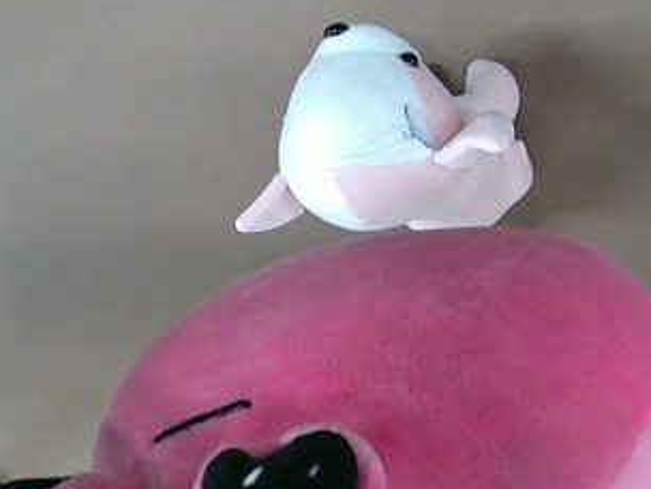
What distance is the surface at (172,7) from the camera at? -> 0.675 m
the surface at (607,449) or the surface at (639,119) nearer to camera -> The surface at (607,449)
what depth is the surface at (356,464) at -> 0.151 m
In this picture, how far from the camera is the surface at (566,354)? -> 0.193 m
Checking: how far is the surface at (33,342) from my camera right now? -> 0.911 m
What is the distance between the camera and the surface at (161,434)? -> 0.207 m
